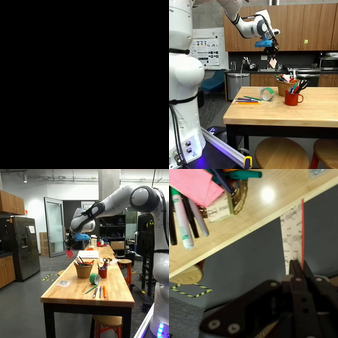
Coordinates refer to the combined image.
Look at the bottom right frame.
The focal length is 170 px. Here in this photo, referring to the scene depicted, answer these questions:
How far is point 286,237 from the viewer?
0.184 meters

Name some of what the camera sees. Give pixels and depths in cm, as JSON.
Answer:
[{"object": "white marker", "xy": [182, 221], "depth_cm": 28.8}]

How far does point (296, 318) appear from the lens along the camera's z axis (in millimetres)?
80

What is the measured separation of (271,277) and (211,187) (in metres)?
2.458

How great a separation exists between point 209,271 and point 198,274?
1.280 m

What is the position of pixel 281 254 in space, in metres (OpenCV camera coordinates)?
(0.360, 0.013, 2.178)

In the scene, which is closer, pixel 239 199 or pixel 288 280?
pixel 288 280

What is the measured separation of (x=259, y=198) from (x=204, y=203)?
0.542 feet

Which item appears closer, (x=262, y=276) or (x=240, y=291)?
(x=262, y=276)

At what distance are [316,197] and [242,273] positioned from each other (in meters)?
1.515

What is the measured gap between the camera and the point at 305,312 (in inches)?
3.32

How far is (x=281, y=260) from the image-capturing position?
227.8 centimetres

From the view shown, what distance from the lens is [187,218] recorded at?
30.0cm

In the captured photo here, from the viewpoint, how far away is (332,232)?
1.830 m

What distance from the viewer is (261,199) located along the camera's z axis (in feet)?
1.351

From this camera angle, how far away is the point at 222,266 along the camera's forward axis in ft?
8.053

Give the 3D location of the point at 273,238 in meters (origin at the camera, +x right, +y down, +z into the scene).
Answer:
(0.228, -0.173, 1.951)

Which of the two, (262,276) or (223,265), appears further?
(262,276)
